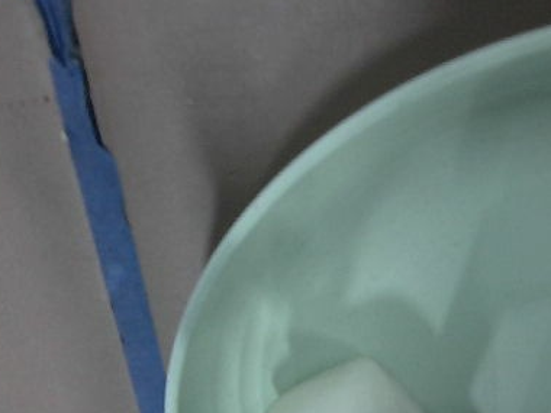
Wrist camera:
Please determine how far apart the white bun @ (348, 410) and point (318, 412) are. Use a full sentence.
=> The 3D distance between the white bun @ (348, 410) and point (318, 412) comes to 0.007 m.
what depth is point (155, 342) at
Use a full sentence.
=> Point (155, 342) sits 0.178 m from the camera.
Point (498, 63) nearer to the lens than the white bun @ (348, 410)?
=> Yep
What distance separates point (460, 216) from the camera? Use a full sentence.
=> Measured from the camera, point (460, 216) is 0.144 m away.
